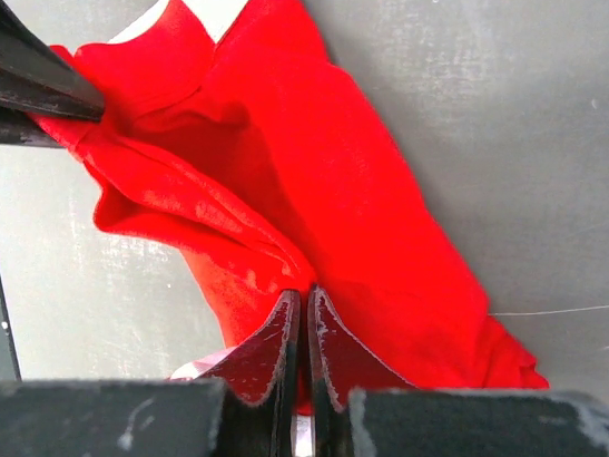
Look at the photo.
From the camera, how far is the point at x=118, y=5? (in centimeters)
19.1 centimeters, roughly.
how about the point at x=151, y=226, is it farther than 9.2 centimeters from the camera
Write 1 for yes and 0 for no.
1
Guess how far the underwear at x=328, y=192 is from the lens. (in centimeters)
Its depth is about 14.9 centimeters.
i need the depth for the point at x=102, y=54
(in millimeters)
It's about 167 millimeters away.
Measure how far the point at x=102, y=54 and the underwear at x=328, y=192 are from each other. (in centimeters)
Approximately 10.1 centimeters.
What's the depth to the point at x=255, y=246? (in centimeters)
Around 14.4 centimeters.
